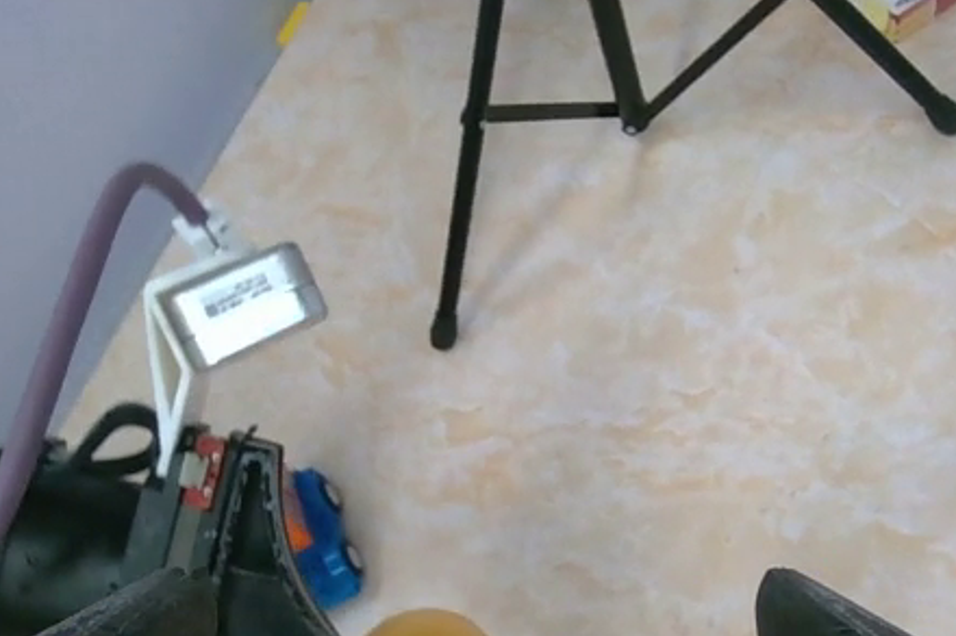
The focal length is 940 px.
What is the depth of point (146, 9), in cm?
76.1
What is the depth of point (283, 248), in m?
0.27
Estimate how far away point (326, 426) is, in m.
0.66
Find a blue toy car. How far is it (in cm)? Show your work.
Position in the image: (326, 556)
Edge pixels: (297, 468), (342, 602)
Span in the image = sqrt((342 - 297)^2 + (602 - 468)^2) = 141 px
Real span ≈ 9.3 cm
Depth = focal length * real span / span in the image = 940 * 9.3 / 141 = 62.0 cm
